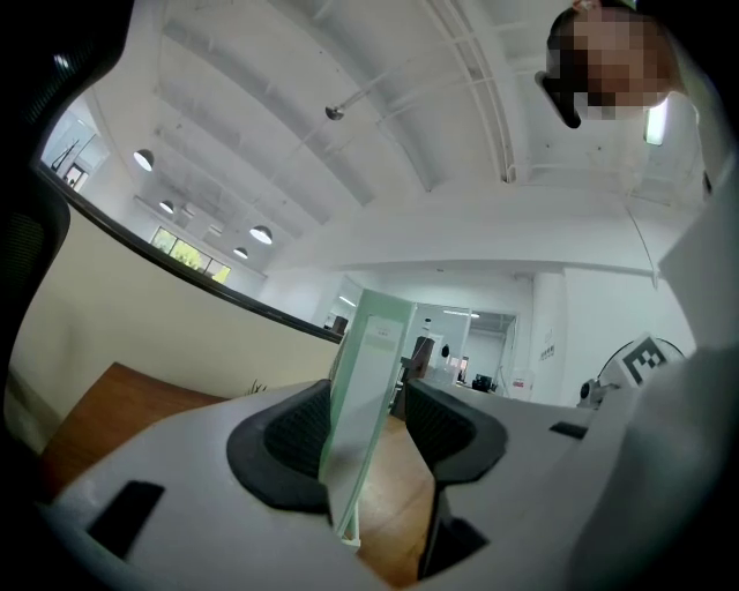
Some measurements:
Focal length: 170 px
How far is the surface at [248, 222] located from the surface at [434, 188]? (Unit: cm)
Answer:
536.4 cm
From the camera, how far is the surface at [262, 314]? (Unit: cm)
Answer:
47.2 cm
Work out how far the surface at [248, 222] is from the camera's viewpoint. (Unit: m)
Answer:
4.609 m
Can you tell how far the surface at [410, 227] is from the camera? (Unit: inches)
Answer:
92.1 in
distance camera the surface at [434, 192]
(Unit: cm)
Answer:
236.1 cm
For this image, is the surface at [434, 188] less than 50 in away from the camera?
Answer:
No
